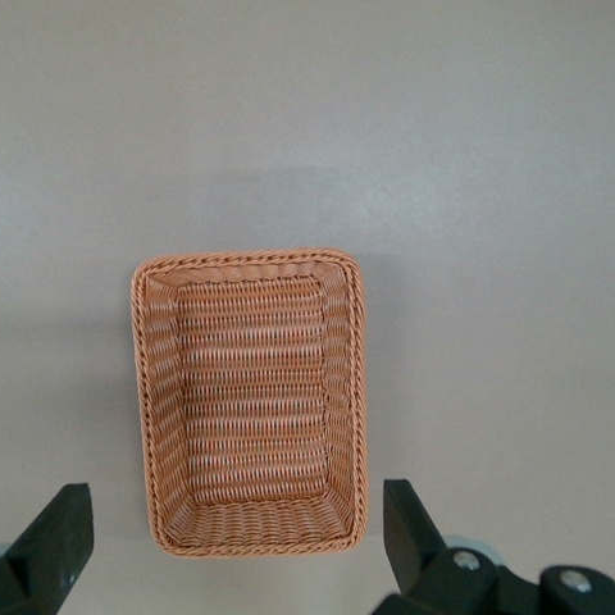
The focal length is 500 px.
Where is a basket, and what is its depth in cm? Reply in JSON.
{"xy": [249, 338], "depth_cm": 58.1}
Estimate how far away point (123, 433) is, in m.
0.605
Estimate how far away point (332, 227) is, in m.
0.567
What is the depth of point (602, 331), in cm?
56.9
